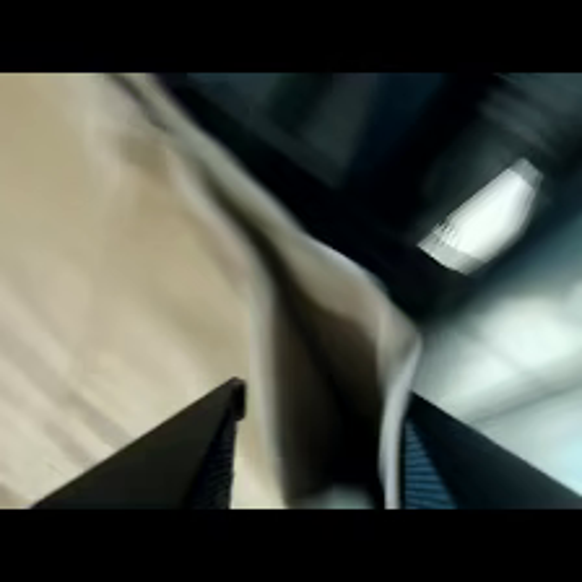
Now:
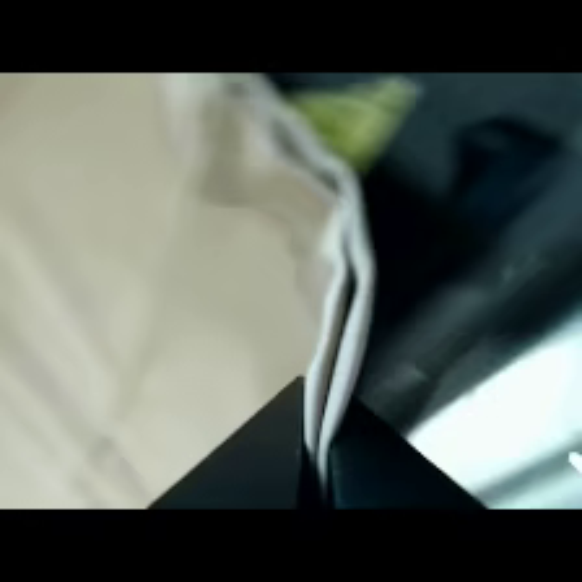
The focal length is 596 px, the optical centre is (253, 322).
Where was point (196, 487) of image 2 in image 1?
on the gripper
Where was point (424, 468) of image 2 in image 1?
on the gripper
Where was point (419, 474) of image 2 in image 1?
on the gripper
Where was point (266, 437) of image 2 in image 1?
on the gripper
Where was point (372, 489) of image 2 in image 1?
on the gripper
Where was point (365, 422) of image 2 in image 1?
on the gripper
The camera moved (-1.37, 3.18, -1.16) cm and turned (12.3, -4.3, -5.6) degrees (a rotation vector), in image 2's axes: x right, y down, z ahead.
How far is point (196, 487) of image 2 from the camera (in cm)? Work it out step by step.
In image 1: it moves with the camera, so can't triangulate
Depth ≈ 10.4 cm
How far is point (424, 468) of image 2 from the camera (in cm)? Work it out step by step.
In image 1: it moves with the camera, so can't triangulate
Depth ≈ 11.1 cm
